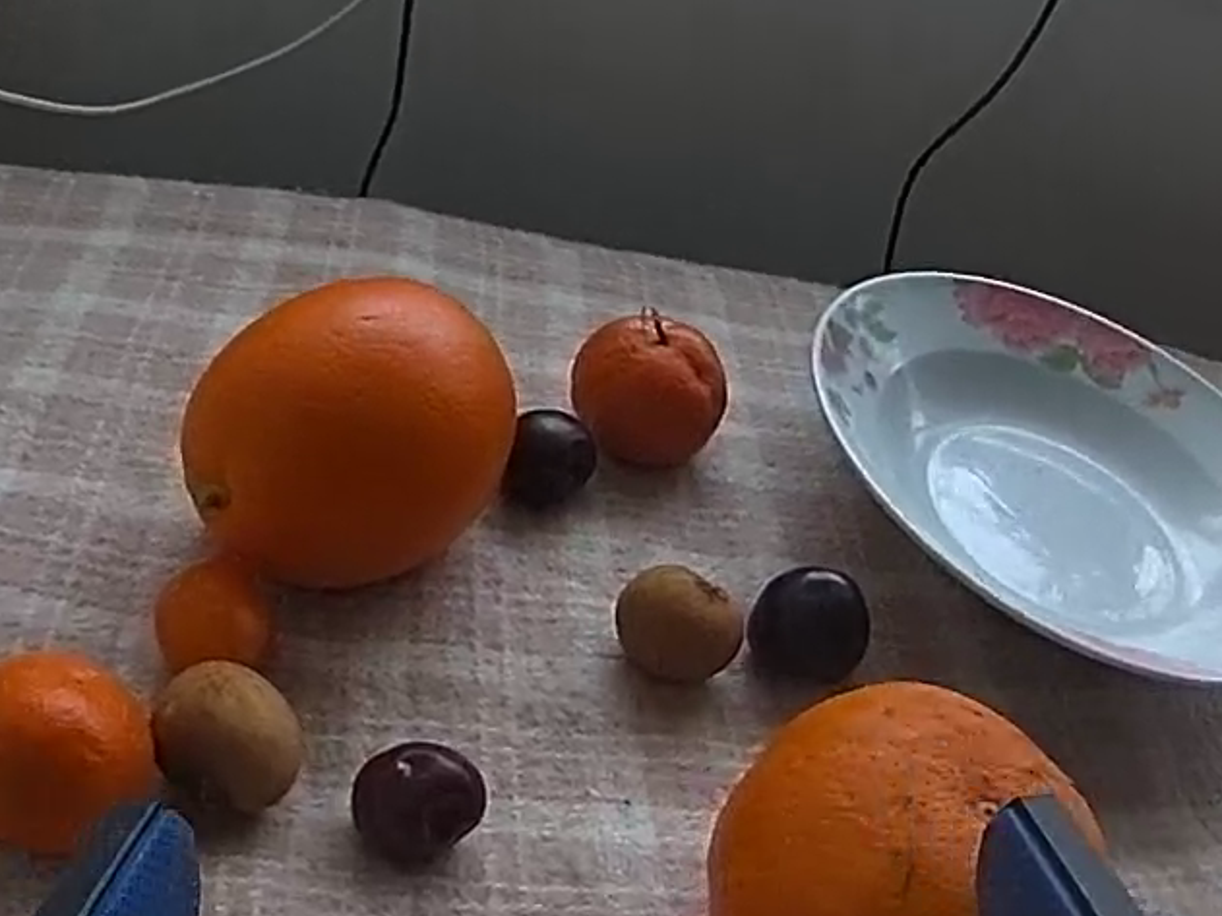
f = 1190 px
The plate at (x=1048, y=452) and the large orange at (x=843, y=853) differ in depth, and the closer of them is the large orange.
The physical width of the brown fruit at (x=229, y=740) comes out to 2.8 cm.
Measured in 3D, the distance from the tiny orange fruit at (x=47, y=740) to the large orange at (x=843, y=853) is 12.9 cm.
